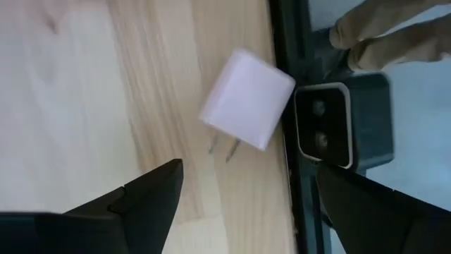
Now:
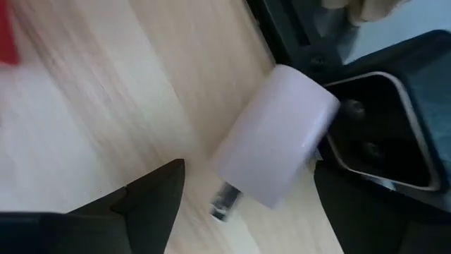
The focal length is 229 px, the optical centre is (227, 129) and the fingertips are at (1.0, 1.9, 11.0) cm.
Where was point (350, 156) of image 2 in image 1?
[307, 145]
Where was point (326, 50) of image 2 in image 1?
[315, 68]
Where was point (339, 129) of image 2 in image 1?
[304, 119]
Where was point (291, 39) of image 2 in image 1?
[293, 51]
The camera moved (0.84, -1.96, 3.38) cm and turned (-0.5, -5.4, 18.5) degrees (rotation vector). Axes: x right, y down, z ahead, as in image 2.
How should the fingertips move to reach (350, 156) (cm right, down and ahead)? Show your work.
Match in image 1: (307, 145)
Lens distortion: small
Corrected for the turn = (307, 145) rotated by (0.5, 5.4, -18.5) degrees = (332, 113)
Parallax in y = 113 - 156 = -43 px
Pixels from centre = 113 - 129 = -16 px
Depth = (focal length * move down - pixels from centre * move ahead) / parallax = (229 * (-1.96) - (-16) * 3.38) / (-43) = (-448.84 - (-54.08)) / (-43) = -394.76 / (-43) = 9.2 cm
Right of the camera = (x - centre x) * depth / focal length = (350 - 227) * 9.2 / 229 = 4.9 cm
Down from the camera = (y - centre y) * depth / focal length = (156 - 129) * 9.2 / 229 = 1.1 cm
From the fingertips = (right, down, depth) - fingertips = (4.9, 1.1, 9.2) - (1.0, 1.9, 11.0) = (3.9, -0.8, -1.8) cm
Between the fingers? maybe
